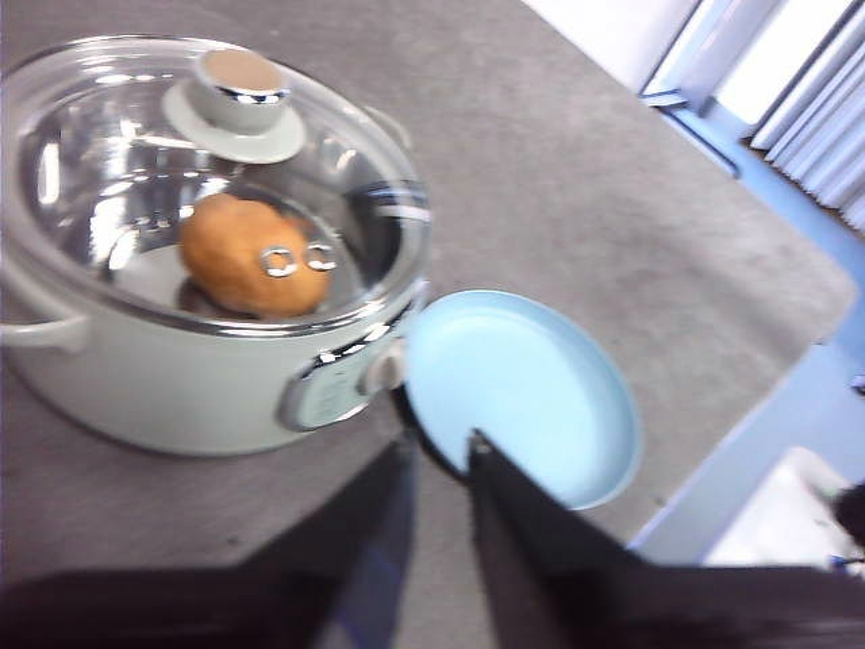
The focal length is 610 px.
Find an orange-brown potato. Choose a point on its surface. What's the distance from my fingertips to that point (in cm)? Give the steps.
Where the fingertips would meet: at (442, 449), depth ≈ 13.3 cm
Orange-brown potato: at (248, 254), depth ≈ 35.6 cm
Ahead = object depth − fingertip depth = 35.6 − 13.3 = 22.3 cm
Right of the fingertips ≈ -11.3 cm
Down from the fingertips ≈ -6.8 cm
Straight-line distance = √(ahead² + right² + down²) = √(22.3² + (-11.3)² + (-6.8)²) = 25.9 cm
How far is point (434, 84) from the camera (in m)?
0.782
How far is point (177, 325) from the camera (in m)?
0.271
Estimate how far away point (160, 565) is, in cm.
33.4
